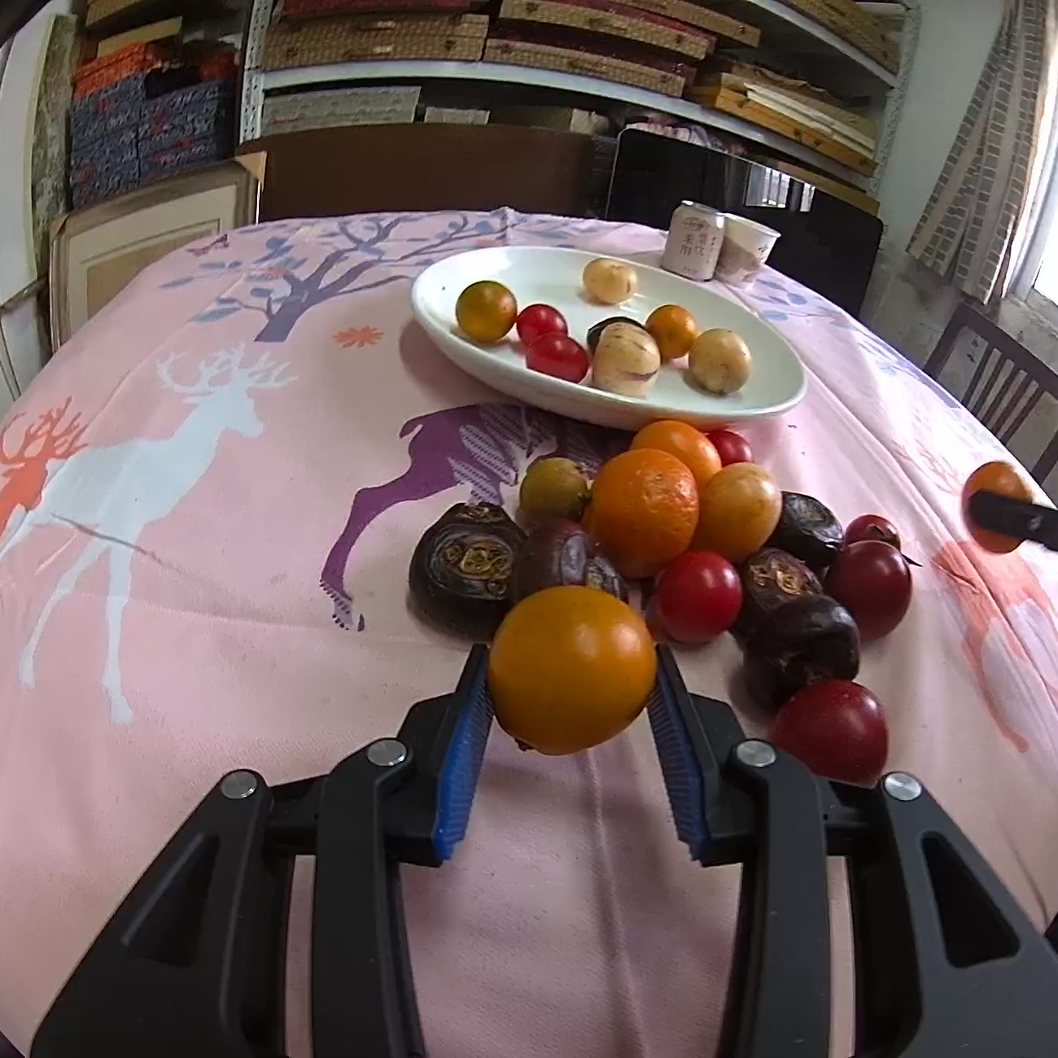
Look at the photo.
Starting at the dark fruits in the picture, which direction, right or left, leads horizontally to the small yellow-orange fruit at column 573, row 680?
left
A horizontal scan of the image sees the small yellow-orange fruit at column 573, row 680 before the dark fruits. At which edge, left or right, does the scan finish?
right
